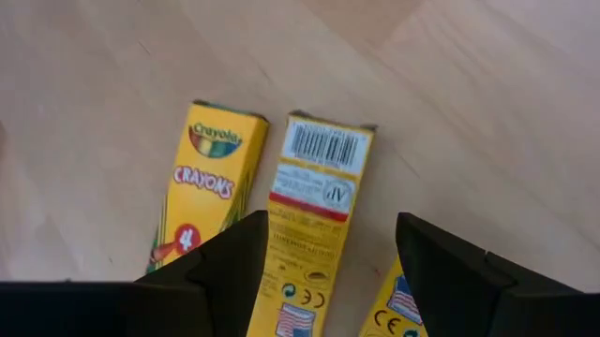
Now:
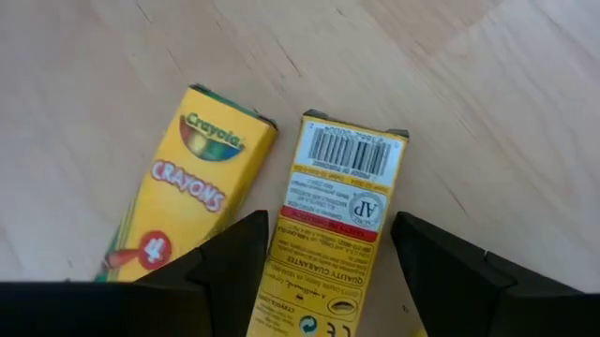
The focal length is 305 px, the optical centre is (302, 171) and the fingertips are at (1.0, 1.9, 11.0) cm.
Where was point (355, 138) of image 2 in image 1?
[329, 133]
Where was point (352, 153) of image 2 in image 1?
[325, 147]
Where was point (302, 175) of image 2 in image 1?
[286, 166]
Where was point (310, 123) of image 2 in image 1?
[293, 121]
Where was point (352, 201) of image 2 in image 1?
[325, 187]
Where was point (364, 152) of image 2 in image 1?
[335, 145]
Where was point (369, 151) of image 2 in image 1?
[340, 144]
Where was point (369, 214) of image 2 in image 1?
[339, 198]
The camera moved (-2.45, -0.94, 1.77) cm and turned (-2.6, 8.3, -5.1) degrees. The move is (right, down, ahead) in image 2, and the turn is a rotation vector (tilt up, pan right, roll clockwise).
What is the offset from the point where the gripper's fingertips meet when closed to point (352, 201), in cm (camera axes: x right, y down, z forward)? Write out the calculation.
Match in image 1: (325, 187)
Lens distortion: small
Without the rotation = (325, 187) rotated by (2.6, -8.3, 5.1) degrees = (280, 173)
Shift in x = 280 − 352 = -72 px
Pixels from centre = 280 − 302 = -22 px
Depth = (focal length × move right − pixels from centre × move ahead) / shift = (305 × (-2.45) − (-22) × 1.77) / (-72) = (-747.25 − (-38.94)) / (-72) = -708.31 / (-72) = 9.8 cm
Right of the camera = (x − centre x) × depth / focal length = (352 − 302) × 9.8 / 305 = 1.6 cm
Down from the camera = (y − centre y) × depth / focal length = (201 − 171) × 9.8 / 305 = 1.0 cm
From the fingertips = (right, down, depth) − fingertips = (1.6, 1.0, 9.8) − (1.0, 1.9, 11.0) = (0.6, -0.9, -1.2) cm
Would the fingertips close on that exact spot? maybe
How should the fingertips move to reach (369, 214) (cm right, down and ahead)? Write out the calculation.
Match in image 1: (339, 198)
Lens distortion: small
Without the rotation = (339, 198) rotated by (2.6, -8.3, 5.1) degrees = (293, 185)
Shift in x = 293 − 369 = -76 px
Pixels from centre = 293 − 302 = -9 px
Depth = (focal length × move right − pixels from centre × move ahead) / shift = (305 × (-2.45) − (-9) × 1.77) / (-76) = (-747.25 − (-15.93)) / (-76) = -731.32 / (-76) = 9.6 cm
Right of the camera = (x − centre x) × depth / focal length = (369 − 302) × 9.6 / 305 = 2.1 cm
Down from the camera = (y − centre y) × depth / focal length = (214 − 171) × 9.6 / 305 = 1.4 cm
From the fingertips = (right, down, depth) − fingertips = (2.1, 1.4, 9.6) − (1.0, 1.9, 11.0) = (1.1, -0.5, -1.4) cm
Would the fingertips close on that exact spot? yes
